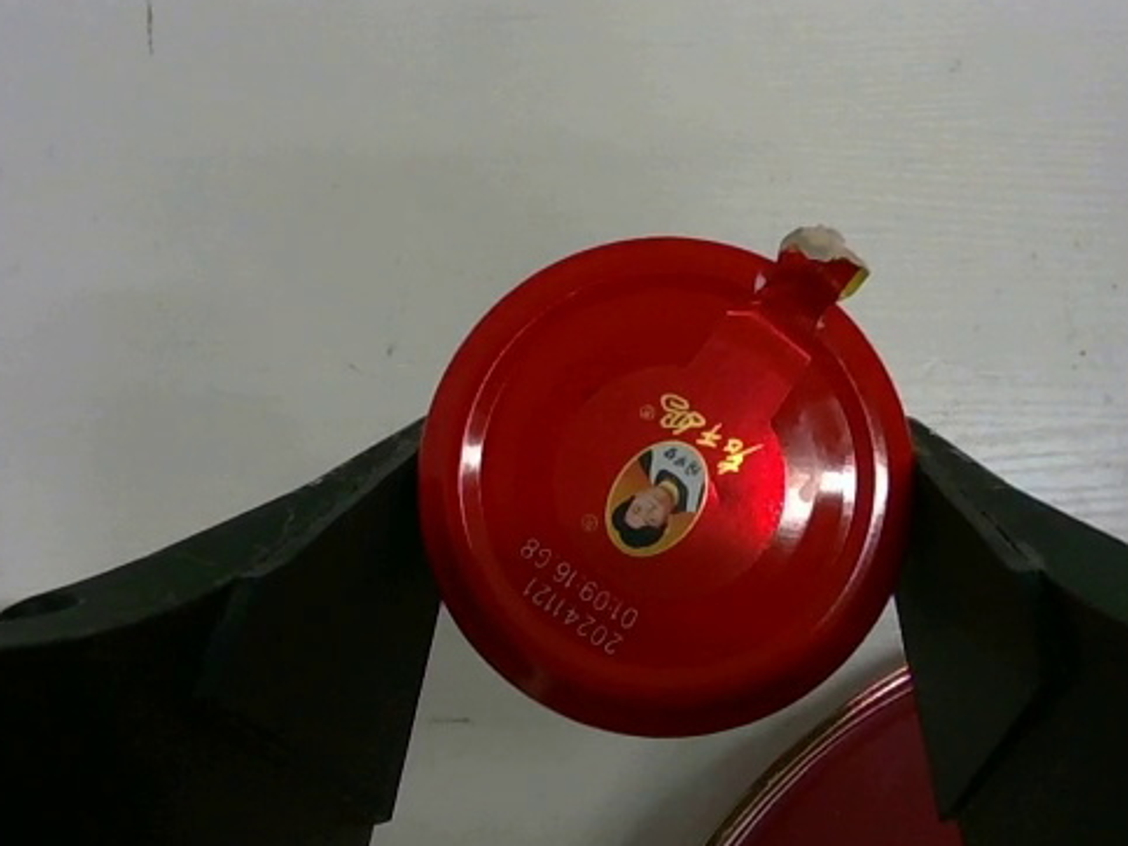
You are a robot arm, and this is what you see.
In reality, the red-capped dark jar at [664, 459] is 6.3 centimeters wide.
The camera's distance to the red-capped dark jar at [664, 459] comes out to 11.6 centimeters.
